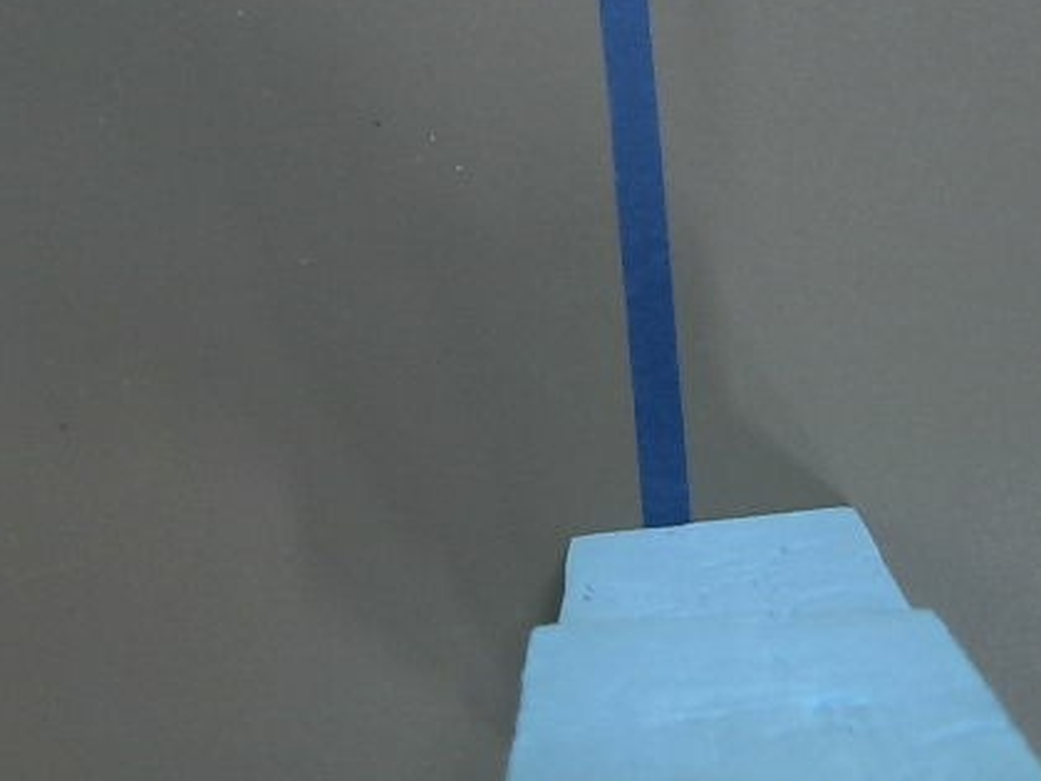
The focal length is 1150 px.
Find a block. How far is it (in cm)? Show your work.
Pixel: (809, 561)
Edges: (566, 572), (881, 558)
Apparent span = sqrt((881 - 566)^2 + (572 - 558)^2) = 315 px
Real span: about 5.9 cm
Depth = focal length * real span / apparent span = 1150 * 5.9 / 315 = 21.5 cm
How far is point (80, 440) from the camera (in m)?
0.236
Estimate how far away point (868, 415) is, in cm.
24.0
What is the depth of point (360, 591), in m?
0.239
